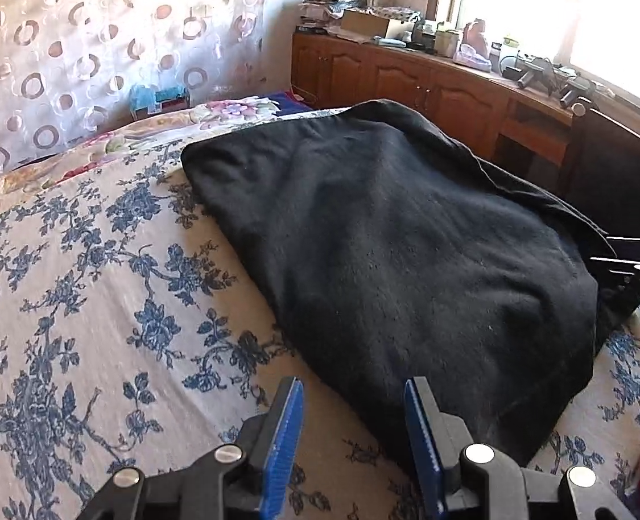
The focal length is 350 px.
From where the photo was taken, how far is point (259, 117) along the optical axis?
119.4cm

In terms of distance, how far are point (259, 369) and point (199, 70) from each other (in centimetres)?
206.2

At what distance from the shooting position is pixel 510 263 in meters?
0.181

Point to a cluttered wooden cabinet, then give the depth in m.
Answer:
(416, 73), 1.318 m

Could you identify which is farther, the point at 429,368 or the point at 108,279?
the point at 108,279

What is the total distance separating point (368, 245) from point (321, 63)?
1.982 metres

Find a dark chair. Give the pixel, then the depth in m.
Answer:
(638,192), 0.496 m

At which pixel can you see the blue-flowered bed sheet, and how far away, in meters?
(75, 317), 0.178 meters

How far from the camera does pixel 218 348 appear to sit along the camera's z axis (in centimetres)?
16.9

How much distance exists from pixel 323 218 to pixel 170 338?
0.378 feet

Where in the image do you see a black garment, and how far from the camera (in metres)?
(405, 260), 0.184 metres

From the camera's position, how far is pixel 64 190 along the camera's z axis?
290 mm

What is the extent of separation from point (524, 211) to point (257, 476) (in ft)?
0.823

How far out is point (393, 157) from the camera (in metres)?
0.266

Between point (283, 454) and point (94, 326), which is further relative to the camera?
point (94, 326)

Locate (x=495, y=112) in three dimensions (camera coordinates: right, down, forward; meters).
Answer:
(0.624, -0.565, 1.094)

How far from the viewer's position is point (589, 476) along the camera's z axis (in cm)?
5.1

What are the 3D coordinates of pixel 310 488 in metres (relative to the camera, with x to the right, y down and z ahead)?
(-0.006, 0.091, 0.118)

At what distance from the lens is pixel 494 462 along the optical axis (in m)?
0.062

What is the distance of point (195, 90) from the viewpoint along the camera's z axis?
1.785 metres

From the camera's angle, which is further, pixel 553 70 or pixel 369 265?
pixel 553 70
